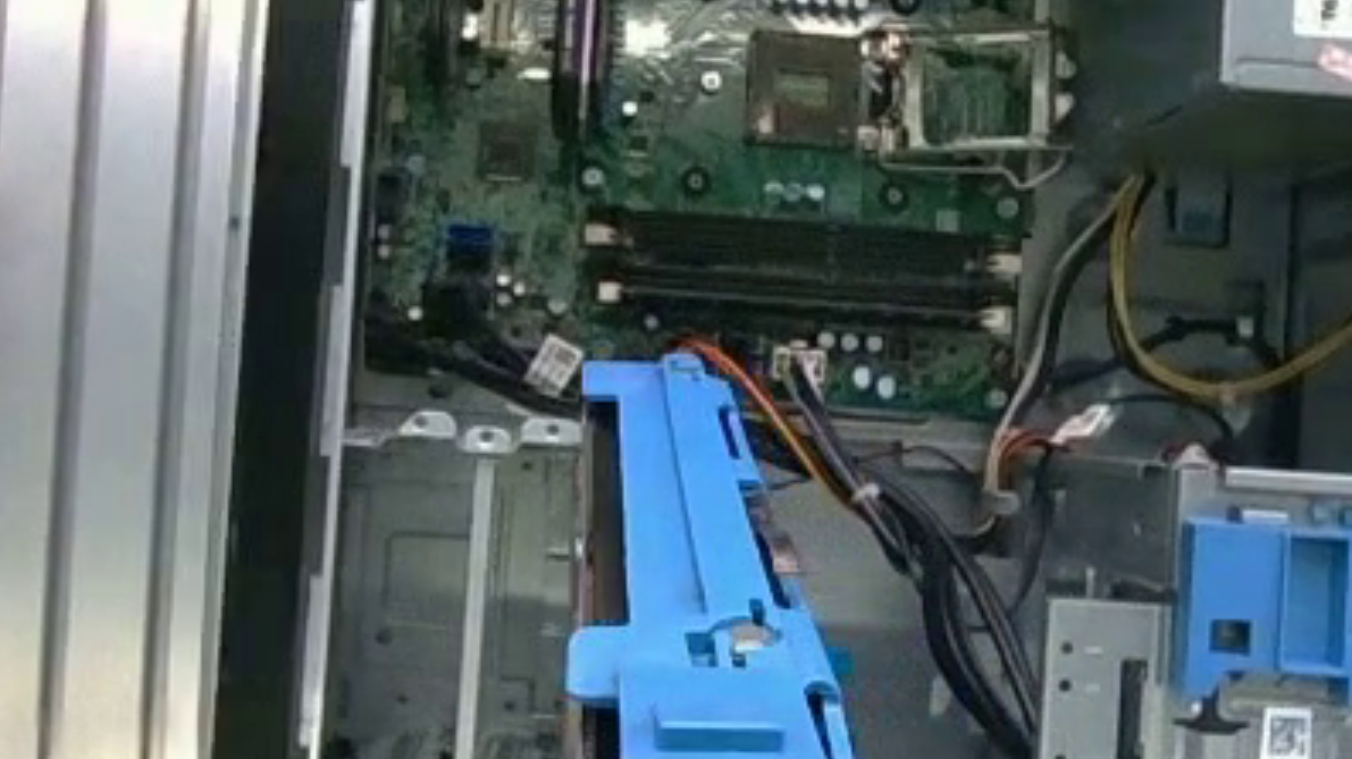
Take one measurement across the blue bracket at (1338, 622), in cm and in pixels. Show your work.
True size ≈ 4.3 cm
Endpoints: (1338, 522), (1338, 685)
Apparent size = 685 - 522 = 163 px
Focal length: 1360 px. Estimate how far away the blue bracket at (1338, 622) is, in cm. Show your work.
Depth = focal length · true size / apparent size = 1360 · 4.3 / 163 = 35.9 cm
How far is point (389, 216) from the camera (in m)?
0.497
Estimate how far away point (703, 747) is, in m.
0.120
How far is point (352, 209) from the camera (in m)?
0.356
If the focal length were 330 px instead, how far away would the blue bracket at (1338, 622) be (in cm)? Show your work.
Depth = focal length · true size / apparent size = 330 · 4.3 / 163 = 8.7 cm
